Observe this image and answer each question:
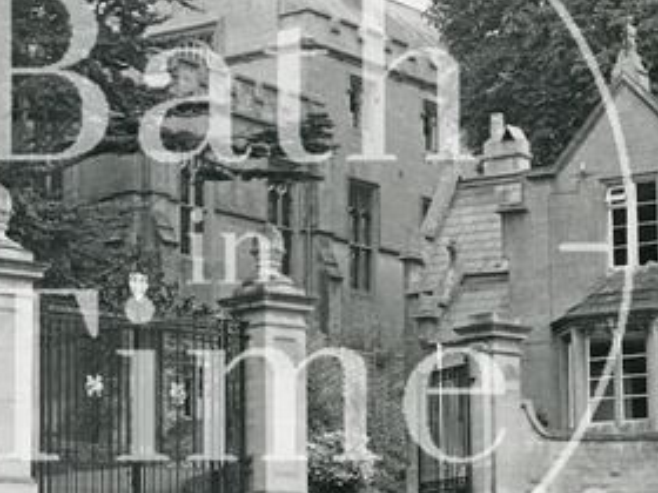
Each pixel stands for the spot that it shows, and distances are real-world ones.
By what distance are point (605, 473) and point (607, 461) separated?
6.9 inches

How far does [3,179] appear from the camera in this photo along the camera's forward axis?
31496mm

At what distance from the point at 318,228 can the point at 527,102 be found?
13.5 m

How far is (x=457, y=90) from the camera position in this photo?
153 feet

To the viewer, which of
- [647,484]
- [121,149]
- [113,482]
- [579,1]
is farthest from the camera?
[579,1]

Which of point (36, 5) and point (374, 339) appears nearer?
point (36, 5)

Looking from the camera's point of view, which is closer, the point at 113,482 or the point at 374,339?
the point at 113,482

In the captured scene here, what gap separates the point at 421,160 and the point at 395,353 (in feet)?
68.2

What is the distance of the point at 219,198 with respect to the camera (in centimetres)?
5385

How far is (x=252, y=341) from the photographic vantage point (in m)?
24.2

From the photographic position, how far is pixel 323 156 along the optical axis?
126ft

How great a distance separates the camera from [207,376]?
24.5 meters

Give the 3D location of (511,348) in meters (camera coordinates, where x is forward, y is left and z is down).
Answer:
(26.93, -2.39, 1.35)

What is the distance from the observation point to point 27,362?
70.8 feet

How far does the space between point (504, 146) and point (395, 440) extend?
8.10 metres

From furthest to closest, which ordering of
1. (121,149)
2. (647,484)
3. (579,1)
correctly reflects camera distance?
(579,1)
(121,149)
(647,484)

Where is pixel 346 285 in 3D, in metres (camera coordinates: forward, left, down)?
(57.46, -0.49, 1.09)

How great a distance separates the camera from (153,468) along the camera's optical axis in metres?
23.6

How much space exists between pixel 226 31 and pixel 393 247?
8.18m

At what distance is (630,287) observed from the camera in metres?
35.7

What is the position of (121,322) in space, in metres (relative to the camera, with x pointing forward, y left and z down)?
(23.14, 2.37, 0.87)

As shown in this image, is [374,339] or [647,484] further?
[374,339]

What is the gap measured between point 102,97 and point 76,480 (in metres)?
11.1
